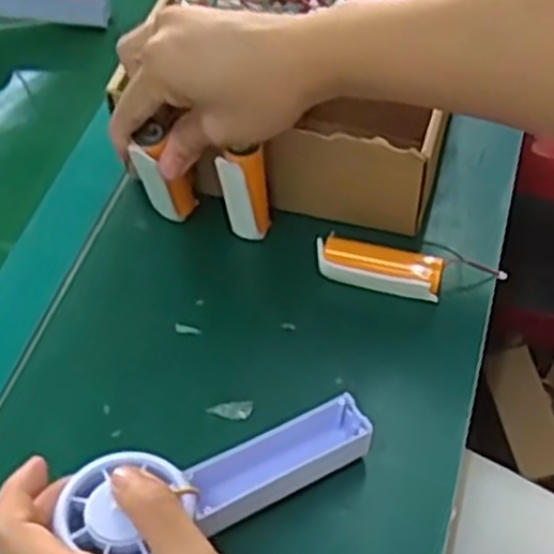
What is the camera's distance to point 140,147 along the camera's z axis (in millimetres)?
486

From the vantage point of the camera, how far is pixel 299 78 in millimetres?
431

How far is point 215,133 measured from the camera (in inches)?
17.82

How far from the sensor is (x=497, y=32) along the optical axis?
38.2 centimetres

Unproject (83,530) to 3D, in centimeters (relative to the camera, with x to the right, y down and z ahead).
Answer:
(-8.0, 10.6, 36.7)

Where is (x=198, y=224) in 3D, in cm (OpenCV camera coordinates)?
(-4.8, -3.3, 55.0)

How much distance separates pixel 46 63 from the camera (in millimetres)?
718

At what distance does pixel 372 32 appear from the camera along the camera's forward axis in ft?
1.317

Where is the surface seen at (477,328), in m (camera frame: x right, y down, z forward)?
(0.126, 0.032, 0.525)

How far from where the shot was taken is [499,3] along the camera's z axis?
1.247 feet

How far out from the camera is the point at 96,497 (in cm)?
37.2

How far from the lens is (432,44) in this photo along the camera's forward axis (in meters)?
0.398
